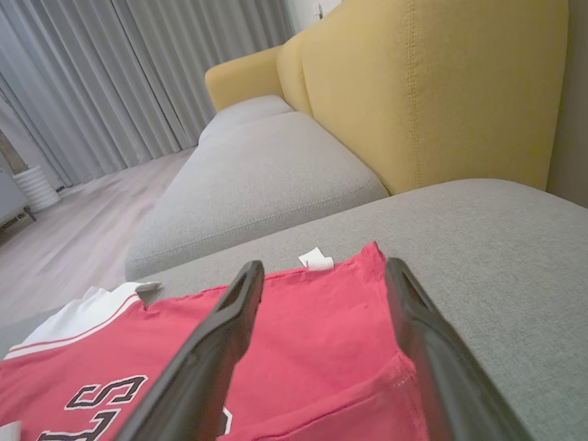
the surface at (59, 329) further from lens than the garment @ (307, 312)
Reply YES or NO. YES
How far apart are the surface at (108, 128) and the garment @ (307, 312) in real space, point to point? 371.8 centimetres
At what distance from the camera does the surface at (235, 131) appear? 130.1 centimetres
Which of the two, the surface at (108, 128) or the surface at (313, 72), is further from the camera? the surface at (108, 128)
